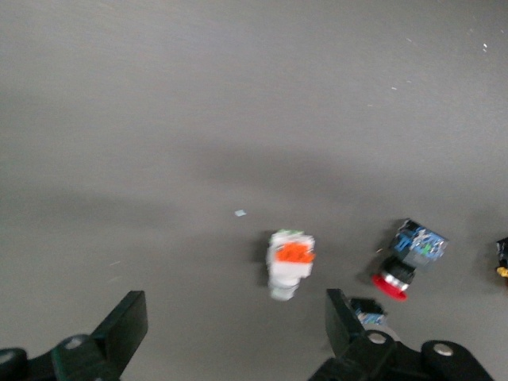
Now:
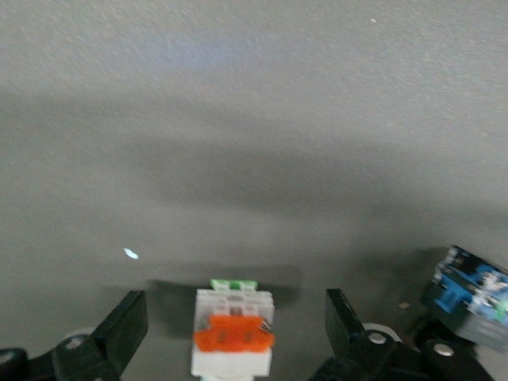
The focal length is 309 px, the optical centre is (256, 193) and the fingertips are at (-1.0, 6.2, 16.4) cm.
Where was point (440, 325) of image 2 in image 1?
[396, 259]
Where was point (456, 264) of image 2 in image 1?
[407, 227]
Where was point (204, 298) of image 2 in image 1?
[278, 236]
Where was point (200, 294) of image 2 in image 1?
[274, 235]
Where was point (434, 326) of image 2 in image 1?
[394, 260]
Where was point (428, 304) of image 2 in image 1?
[392, 249]
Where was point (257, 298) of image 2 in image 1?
[305, 237]
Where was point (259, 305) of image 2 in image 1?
[306, 240]
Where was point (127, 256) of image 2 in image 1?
[238, 215]
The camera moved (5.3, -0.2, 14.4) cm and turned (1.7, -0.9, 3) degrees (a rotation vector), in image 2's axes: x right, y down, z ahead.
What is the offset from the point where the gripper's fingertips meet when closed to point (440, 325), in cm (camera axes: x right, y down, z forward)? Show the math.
Match in image 1: (396, 259)
Lens distortion: small
Without the rotation = (396, 259) rotated by (-1.7, 0.9, -3) degrees = (406, 261)
Disparity in y = 261 - 325 = -64 px
Pixels from centre = 261 - 193 = 68 px
Depth = (focal length · move down - pixels from centre · move ahead) / disparity = (309 · (-0.2) - 68 · 14.4) / (-64) = (-61.8 - 979.2) / (-64) = -1041 / (-64) = 16.3 cm
Right of the camera ≈ 9.9 cm
Down from the camera ≈ 7.0 cm
Offset = (right, down, depth) - fingertips = (9.9, 7.0, 16.3) - (-1.0, 6.2, 16.4) = (10.9, 0.8, -0.1) cm
Between the fingers? no
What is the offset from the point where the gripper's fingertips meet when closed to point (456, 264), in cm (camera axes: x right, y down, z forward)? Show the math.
Match in image 1: (407, 227)
Lens distortion: small
Without the rotation = (407, 227) rotated by (-1.7, 0.9, -3) degrees = (415, 228)
Disparity in x = 415 - 456 = -41 px
Pixels from centre = 415 - 256 = 159 px
Depth = (focal length · move right - pixels from centre · move ahead) / disparity = (309 · 5.3 - 159 · 14.4) / (-41) = (1637.7 - 2289.6) / (-41) = -651.9 / (-41) = 15.9 cm
Right of the camera ≈ 10.5 cm
Down from the camera ≈ 3.7 cm
Offset = (right, down, depth) - fingertips = (10.5, 3.7, 15.9) - (-1.0, 6.2, 16.4) = (11.5, -2.5, -0.5) cm
Between the fingers? no
